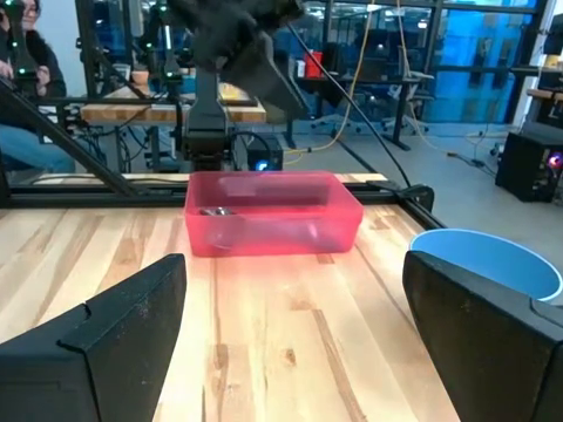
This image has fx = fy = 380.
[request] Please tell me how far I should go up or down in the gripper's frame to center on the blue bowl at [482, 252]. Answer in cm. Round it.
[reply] Down: 16cm
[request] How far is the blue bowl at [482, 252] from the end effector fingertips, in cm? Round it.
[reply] Around 44cm
